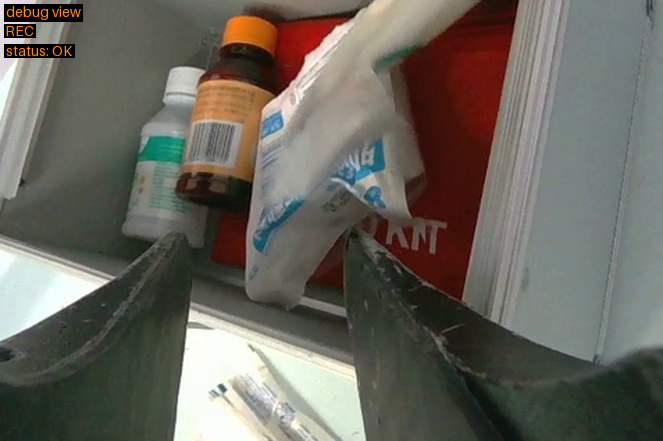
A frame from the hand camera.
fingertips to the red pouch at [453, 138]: 9.7 centimeters
